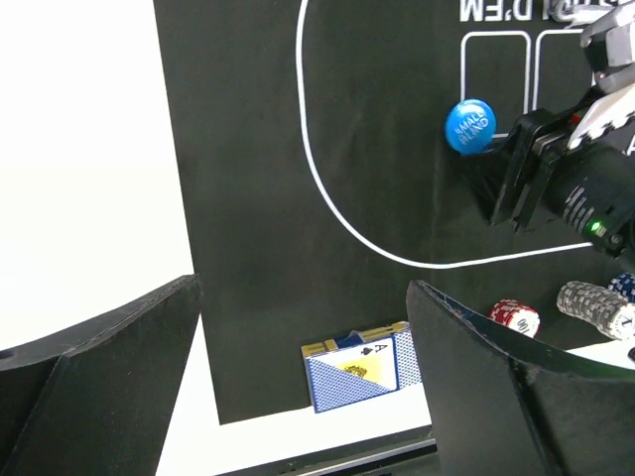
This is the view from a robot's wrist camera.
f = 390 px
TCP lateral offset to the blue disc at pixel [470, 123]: 14.1 cm right.
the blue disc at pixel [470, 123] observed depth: 34.8 cm.
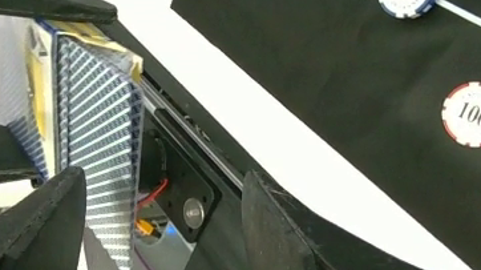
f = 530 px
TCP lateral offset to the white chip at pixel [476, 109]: 18.9 cm right.
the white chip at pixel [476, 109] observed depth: 31.9 cm.
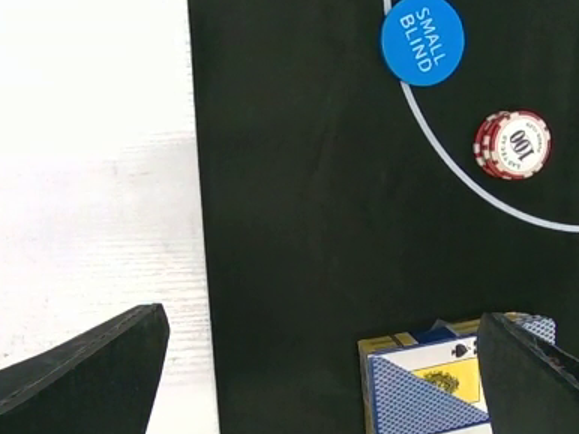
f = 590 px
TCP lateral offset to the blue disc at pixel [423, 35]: 5.0 cm right.
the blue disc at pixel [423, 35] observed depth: 33.3 cm.
